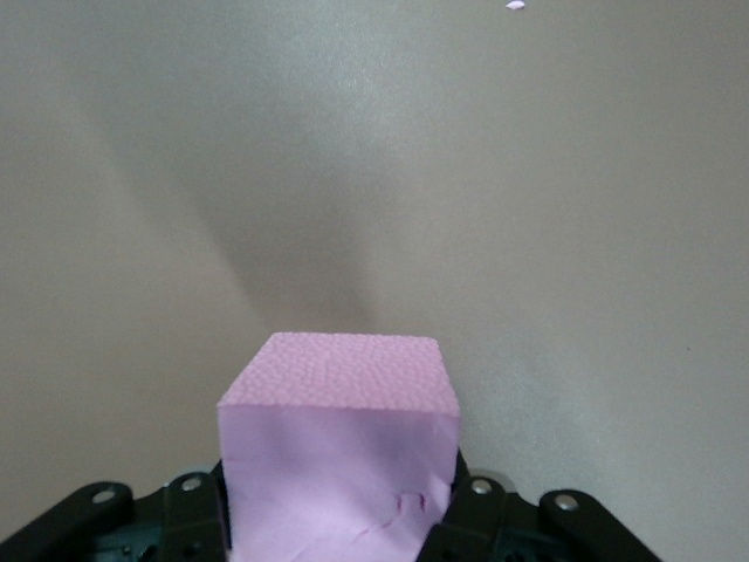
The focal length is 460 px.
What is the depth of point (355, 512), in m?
0.114
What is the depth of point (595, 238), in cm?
24.8
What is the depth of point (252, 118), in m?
0.247
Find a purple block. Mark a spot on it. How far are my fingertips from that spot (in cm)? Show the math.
Where the fingertips would meet: at (349, 457), depth ~ 16.4 cm
Purple block: at (339, 424), depth ~ 10.9 cm
Forward = object depth - fingertip depth = 10.9 - 16.4 = -5.5 cm
Right of the fingertips ~ 0.1 cm
Down from the fingertips ~ -2.9 cm
Straight-line distance = sqrt(forward**2 + right**2 + down**2) = sqrt((-5.5)**2 + 0.1**2 + (-2.9)**2) = 6.2 cm
